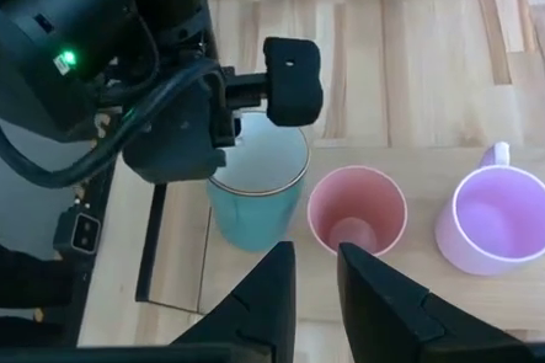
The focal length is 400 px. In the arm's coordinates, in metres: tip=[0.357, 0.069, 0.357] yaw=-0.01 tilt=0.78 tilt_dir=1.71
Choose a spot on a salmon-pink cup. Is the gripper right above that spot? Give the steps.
Salmon-pink cup: at (357, 222)
Spot straight below the gripper: (344, 337)
Offset right in the picture ≈ 0.021 m
Offset up in the picture ≈ 0.113 m
Picture right, in the arm's axes = (cos(yaw), sin(yaw)) = (cos(-0.01), sin(-0.01)) = (1.000, -0.010)
Picture up, in the arm's axes = (-sin(yaw), cos(yaw)) = (0.010, 1.000)
Move = offset right * picture right + offset up * picture up = 0.021 * (1.000, -0.010) + 0.113 * (0.010, 1.000) = (0.022, 0.113) m
Target = tip + move = (0.357, 0.069) + (0.022, 0.113) = (0.379, 0.182) m
Length of the move = sqrt(0.022^2 + 0.113^2) = 0.115 m
Lined up (within 0.02 m)? 0.115 >= 0.02, so no
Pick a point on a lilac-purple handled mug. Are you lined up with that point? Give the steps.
Lilac-purple handled mug: at (506, 222)
Spot straight below the gripper: (344, 337)
Offset right in the picture ≈ 0.168 m
Offset up in the picture ≈ 0.105 m
Picture right, in the arm's axes = (cos(yaw), sin(yaw)) = (cos(-0.01), sin(-0.01)) = (1.000, -0.010)
Picture up, in the arm's axes = (-sin(yaw), cos(yaw)) = (0.010, 1.000)
Move = offset right * picture right + offset up * picture up = 0.168 * (1.000, -0.010) + 0.105 * (0.010, 1.000) = (0.169, 0.103) m
Target = tip + move = (0.357, 0.069) + (0.169, 0.103) = (0.526, 0.172) m
Length of the move = sqrt(0.169^2 + 0.103^2) = 0.198 m
Lined up (within 0.02 m)? 0.198 >= 0.02, so no
